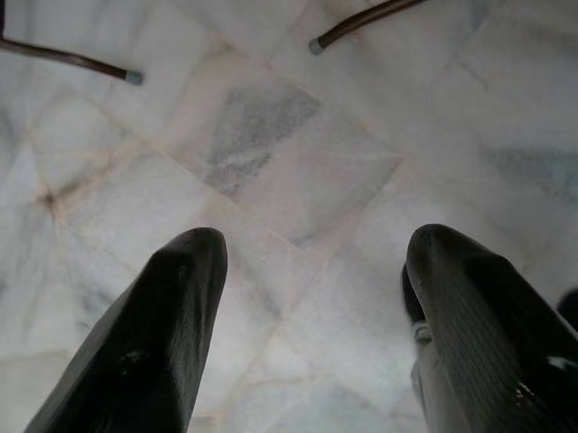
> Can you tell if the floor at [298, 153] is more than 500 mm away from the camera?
yes
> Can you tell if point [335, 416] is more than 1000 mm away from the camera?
no
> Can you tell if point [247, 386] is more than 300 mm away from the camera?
yes
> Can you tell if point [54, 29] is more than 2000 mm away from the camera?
no
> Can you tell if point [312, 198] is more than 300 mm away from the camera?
yes
